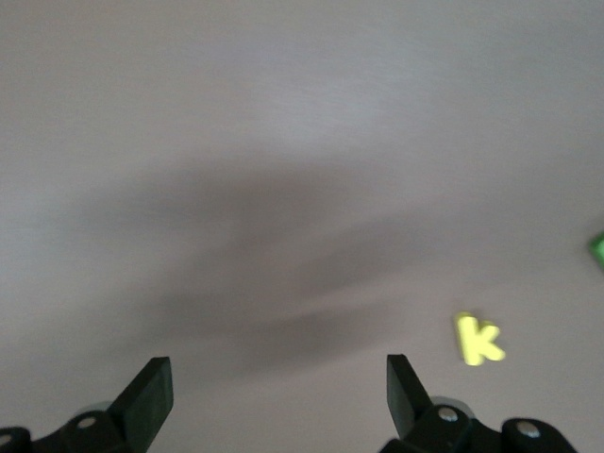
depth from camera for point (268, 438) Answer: 0.242 m
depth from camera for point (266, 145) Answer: 0.203 m
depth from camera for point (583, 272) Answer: 0.219 m
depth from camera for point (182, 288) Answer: 0.220 m
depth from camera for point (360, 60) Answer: 0.194 m
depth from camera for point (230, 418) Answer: 0.238 m
